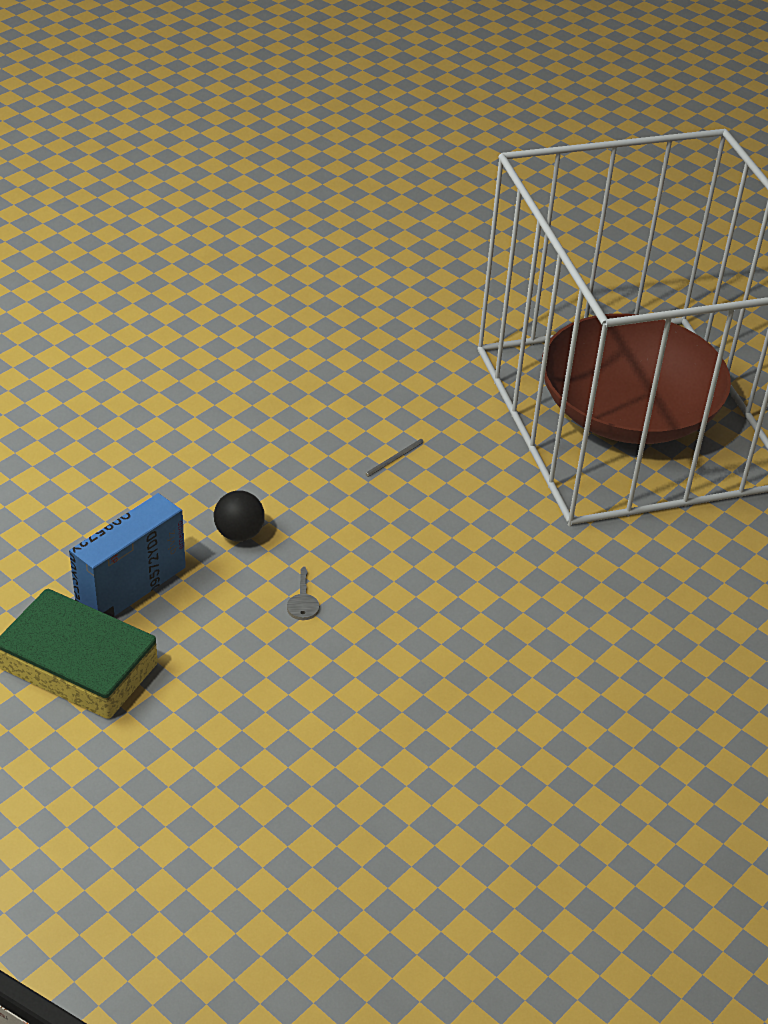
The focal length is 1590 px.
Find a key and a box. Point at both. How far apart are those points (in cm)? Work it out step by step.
Key: at (303, 601), depth ≈ 129.0 cm
Box: at (129, 556), depth ≈ 124.7 cm
Offset in the image plane ≈ 13.9 cm
Depth offset = 129.0 - 124.7 = 4.3 cm
Straight-line distance = sqrt(offset in the image plane^2 + depth offset^2) = sqrt(13.9^2 + 4.3^2) = 14.5 cm
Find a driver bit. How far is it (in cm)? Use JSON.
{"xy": [394, 457], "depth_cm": 142.3}
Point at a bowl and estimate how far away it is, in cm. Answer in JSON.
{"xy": [635, 379], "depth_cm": 152.0}
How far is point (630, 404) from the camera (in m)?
1.49
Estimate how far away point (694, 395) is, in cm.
149.2
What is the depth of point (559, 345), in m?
1.50
